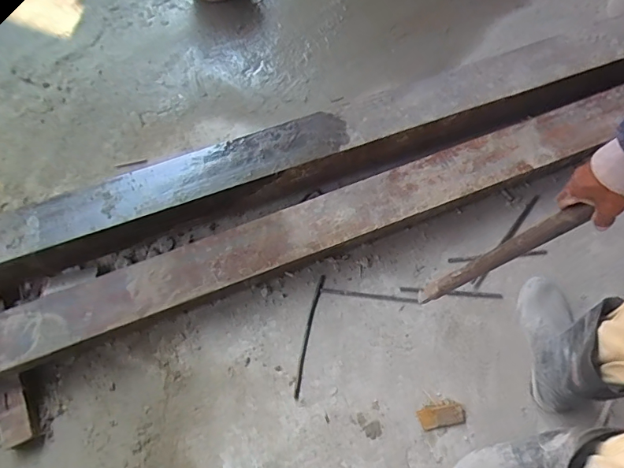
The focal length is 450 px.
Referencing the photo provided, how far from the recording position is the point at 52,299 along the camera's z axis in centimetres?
88.7

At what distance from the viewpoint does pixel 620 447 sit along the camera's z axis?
0.592 m

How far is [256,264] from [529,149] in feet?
2.132

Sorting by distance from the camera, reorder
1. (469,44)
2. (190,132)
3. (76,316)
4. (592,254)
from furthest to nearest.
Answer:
(469,44), (190,132), (592,254), (76,316)

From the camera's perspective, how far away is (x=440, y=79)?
103.5 cm

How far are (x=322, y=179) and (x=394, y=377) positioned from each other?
1.492ft

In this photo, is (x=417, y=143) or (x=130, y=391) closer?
(x=130, y=391)

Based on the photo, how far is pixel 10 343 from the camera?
84.6 centimetres

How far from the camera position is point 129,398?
35.64 inches

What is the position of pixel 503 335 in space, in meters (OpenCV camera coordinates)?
(0.394, 0.209, 0.931)

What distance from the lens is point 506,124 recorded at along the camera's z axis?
1.033 metres

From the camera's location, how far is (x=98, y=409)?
2.944ft

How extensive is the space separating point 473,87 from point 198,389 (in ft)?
2.905

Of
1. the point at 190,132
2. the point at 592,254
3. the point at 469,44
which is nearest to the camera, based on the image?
the point at 592,254

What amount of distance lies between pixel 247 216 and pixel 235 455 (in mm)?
499

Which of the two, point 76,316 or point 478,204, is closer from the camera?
point 76,316

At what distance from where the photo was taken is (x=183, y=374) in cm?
92.0

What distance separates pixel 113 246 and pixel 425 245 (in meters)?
0.684

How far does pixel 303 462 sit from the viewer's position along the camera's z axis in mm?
856

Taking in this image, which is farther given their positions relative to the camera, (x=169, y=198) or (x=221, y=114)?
(x=221, y=114)

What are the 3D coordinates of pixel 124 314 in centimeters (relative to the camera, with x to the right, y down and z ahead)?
(-36.8, 15.8, 87.3)

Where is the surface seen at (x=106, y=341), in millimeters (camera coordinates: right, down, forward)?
(-427, 224, 927)

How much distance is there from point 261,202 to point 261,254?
14.2 centimetres
